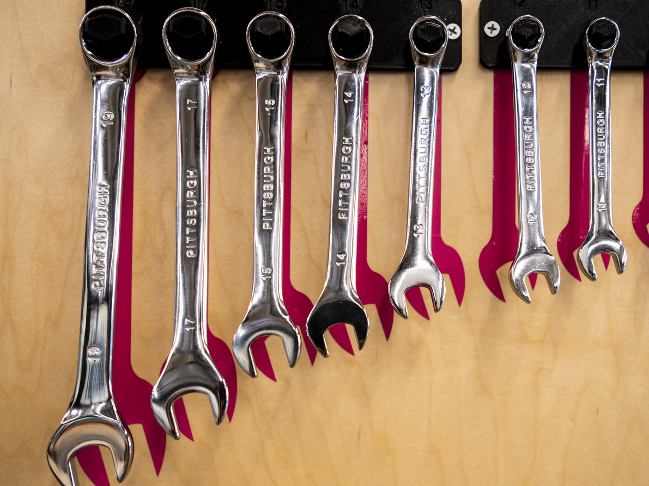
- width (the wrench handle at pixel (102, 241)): 16 mm
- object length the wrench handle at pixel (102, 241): 163 mm
